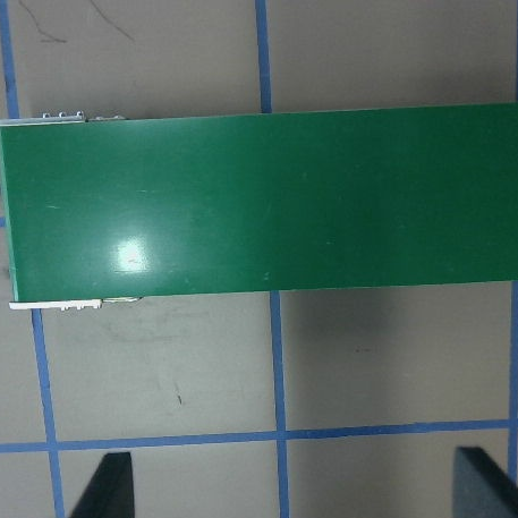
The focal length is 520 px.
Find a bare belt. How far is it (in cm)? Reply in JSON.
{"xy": [336, 192], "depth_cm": 44.1}
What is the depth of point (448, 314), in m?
0.524
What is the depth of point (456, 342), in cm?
52.8
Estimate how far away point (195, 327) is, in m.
0.528
